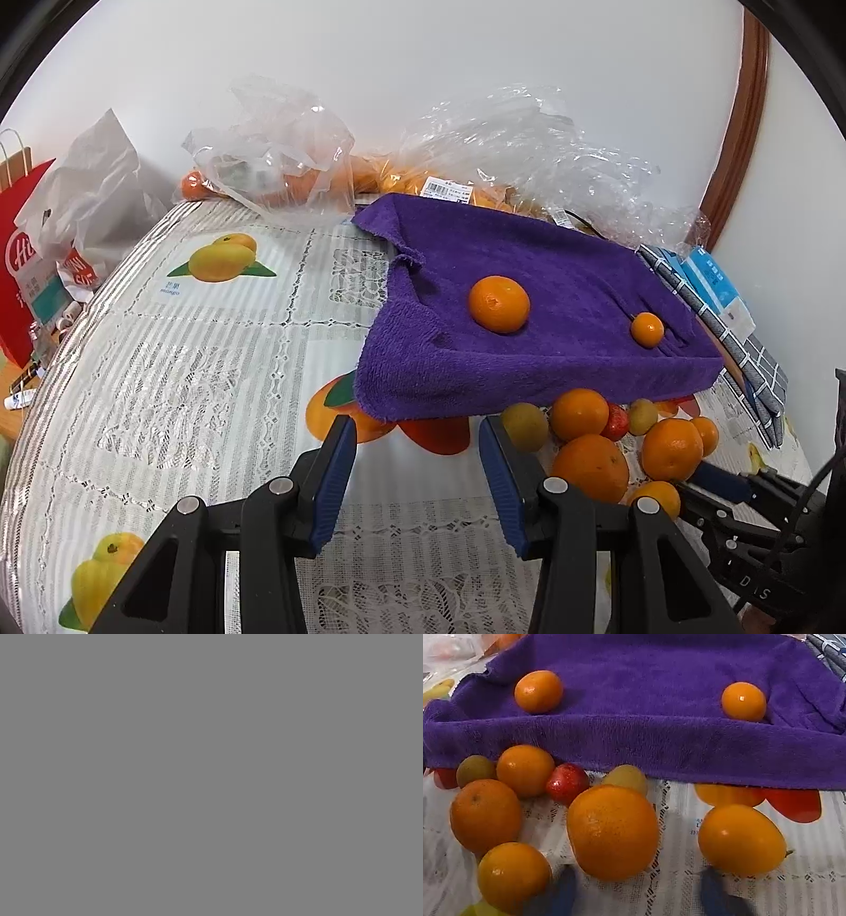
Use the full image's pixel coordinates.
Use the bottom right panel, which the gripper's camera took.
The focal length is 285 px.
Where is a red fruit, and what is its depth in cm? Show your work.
Location: (567, 784)
Edge pixels: (549, 798), (581, 769)
Size in pixels = √((581 - 549)² + (798 - 769)²) = 43 px
True size ≈ 2.4 cm
Depth = focal length · true size / size in pixels = 285 · 2.4 / 43 = 15.9 cm
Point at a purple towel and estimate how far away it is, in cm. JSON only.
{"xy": [657, 701], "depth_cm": 21.8}
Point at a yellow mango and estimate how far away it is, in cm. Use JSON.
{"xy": [742, 839], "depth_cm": 11.3}
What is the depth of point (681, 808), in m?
0.157
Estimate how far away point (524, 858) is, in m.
0.109
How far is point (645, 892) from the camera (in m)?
0.126
